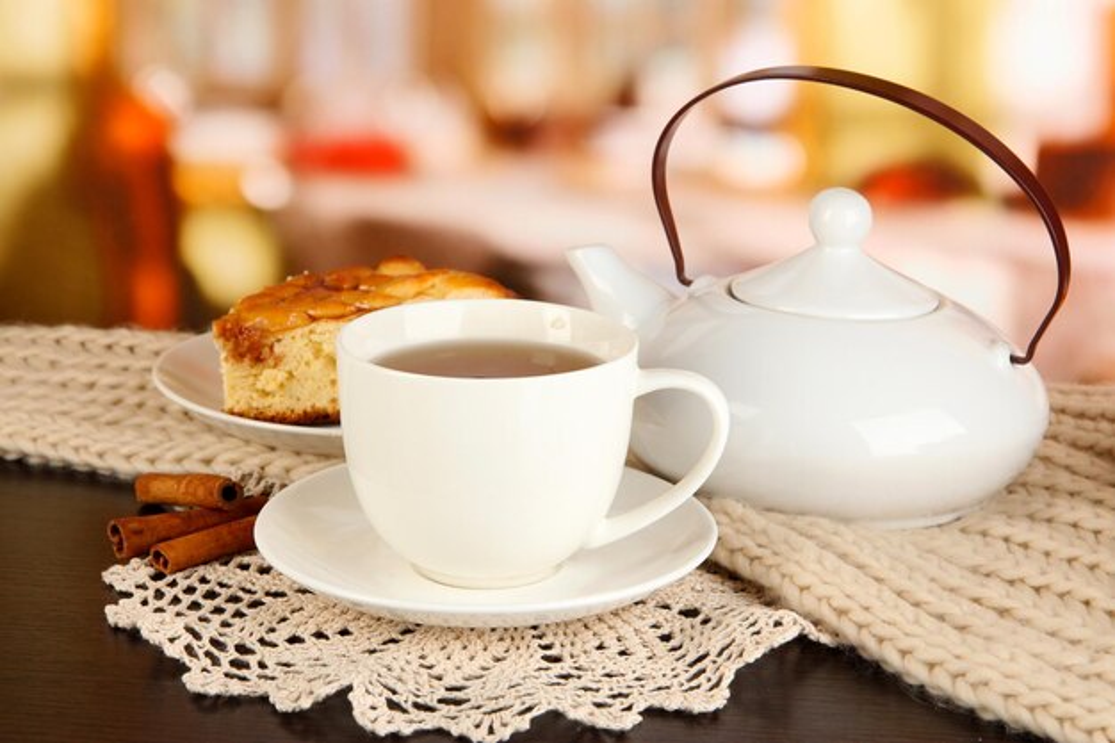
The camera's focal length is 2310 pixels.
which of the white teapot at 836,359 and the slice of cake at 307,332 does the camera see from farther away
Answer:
The slice of cake.
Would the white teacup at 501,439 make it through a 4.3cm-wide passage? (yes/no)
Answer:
no
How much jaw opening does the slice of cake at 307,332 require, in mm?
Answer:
60mm or so.
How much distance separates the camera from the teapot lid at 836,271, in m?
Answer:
It's roughly 0.839m from the lens.
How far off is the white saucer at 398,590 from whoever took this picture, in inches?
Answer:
I'd estimate 29.8in.
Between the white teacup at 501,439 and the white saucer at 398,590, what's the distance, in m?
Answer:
I get 0.066m.
